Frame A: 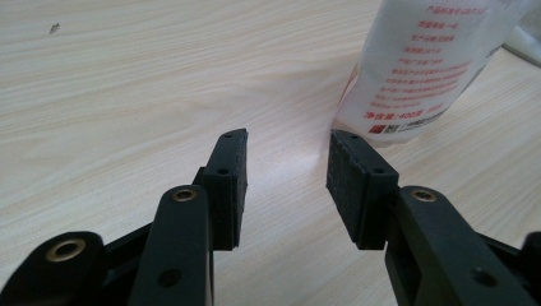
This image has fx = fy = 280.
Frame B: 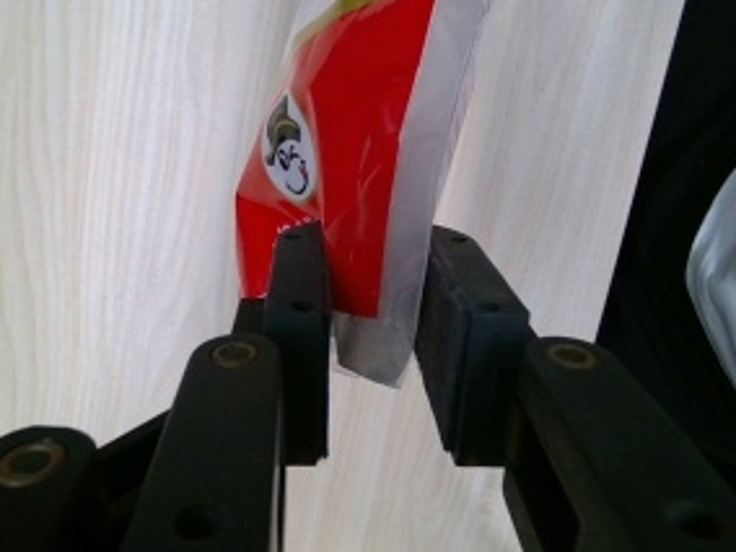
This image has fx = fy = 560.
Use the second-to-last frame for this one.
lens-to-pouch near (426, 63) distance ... 13 cm
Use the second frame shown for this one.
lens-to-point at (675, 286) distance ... 40 cm
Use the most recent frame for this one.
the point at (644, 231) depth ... 41 cm
